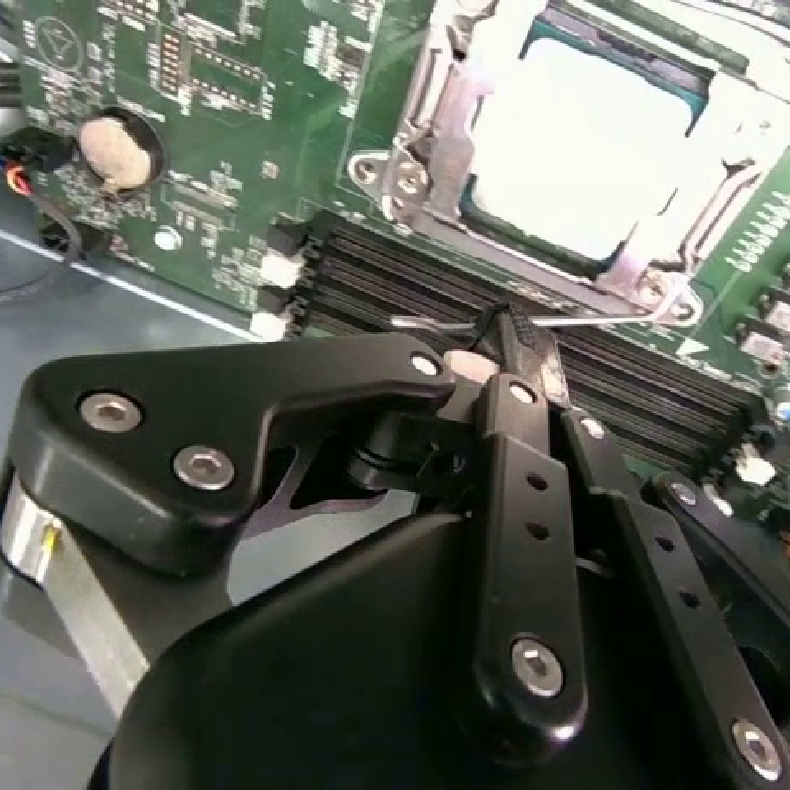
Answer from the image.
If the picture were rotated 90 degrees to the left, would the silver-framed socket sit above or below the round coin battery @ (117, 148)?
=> above
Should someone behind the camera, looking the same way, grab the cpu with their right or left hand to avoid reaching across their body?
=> right
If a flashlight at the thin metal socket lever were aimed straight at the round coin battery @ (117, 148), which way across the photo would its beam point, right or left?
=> left
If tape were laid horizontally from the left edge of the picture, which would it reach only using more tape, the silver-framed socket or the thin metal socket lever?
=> the thin metal socket lever
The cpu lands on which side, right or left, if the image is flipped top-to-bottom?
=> right
